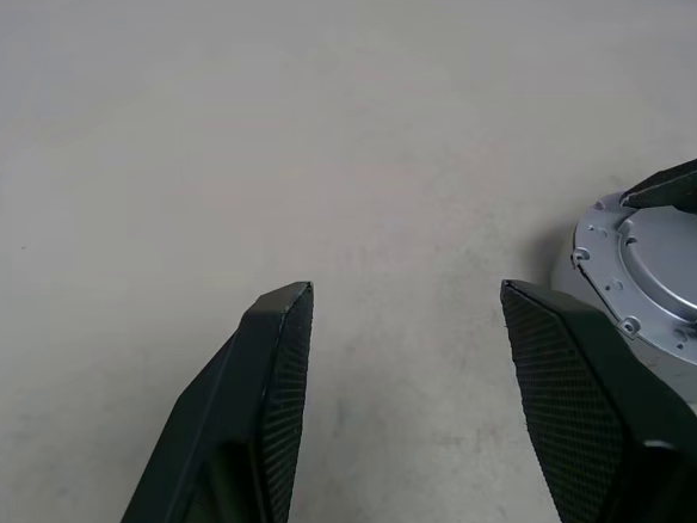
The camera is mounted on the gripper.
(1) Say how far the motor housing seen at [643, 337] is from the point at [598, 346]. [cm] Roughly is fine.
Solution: Estimated: 12cm.
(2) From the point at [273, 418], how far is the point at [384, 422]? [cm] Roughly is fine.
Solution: That's roughly 11cm.
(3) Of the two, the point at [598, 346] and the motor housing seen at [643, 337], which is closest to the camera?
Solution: Closer: the point at [598, 346]
